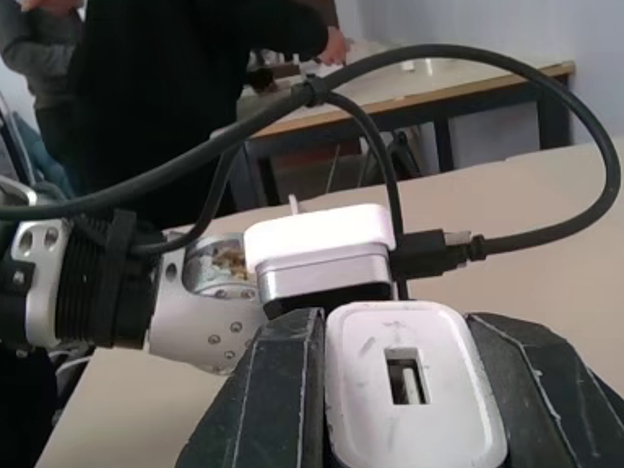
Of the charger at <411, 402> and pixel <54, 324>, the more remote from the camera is pixel <54, 324>.
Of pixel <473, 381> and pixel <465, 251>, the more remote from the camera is pixel <465, 251>.
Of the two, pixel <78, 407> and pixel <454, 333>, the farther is pixel <78, 407>.
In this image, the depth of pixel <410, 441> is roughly 0.073 meters.
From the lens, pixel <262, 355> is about 0.076 meters away.
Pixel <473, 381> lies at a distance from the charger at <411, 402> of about 0.009 meters.
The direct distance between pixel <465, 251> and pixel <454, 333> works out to 0.129 meters.
